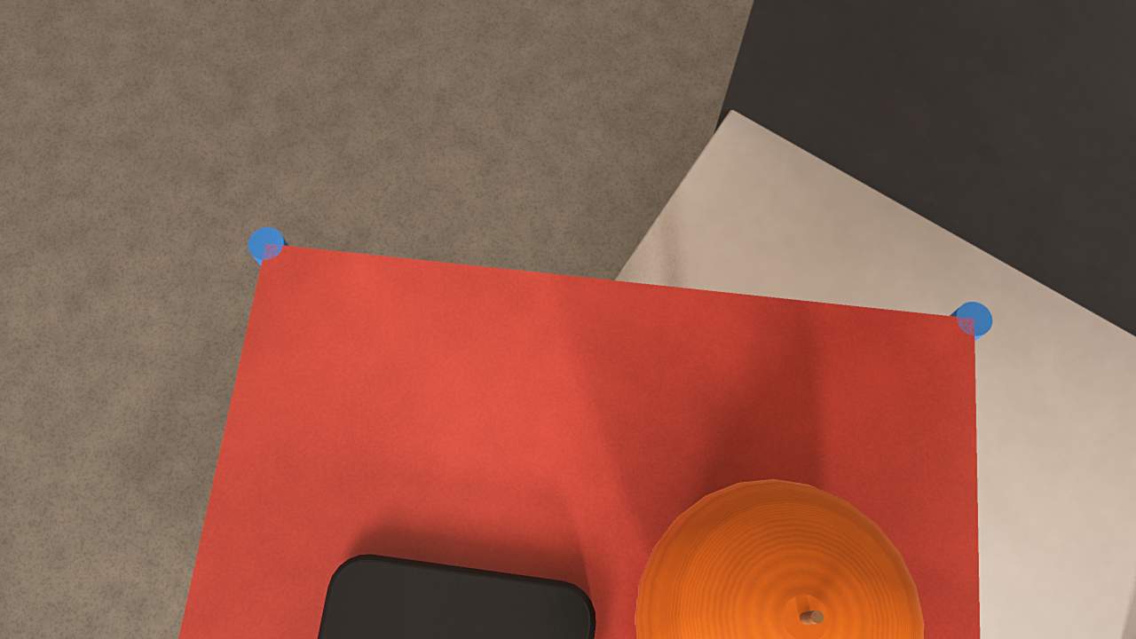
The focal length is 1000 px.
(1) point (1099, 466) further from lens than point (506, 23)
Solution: Nope.
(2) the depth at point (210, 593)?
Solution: Approx. 26 cm.
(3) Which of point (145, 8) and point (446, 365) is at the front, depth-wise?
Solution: Point (446, 365).
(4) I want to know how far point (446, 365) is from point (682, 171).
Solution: Approx. 181 cm.
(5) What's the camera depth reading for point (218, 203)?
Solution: Approx. 201 cm.
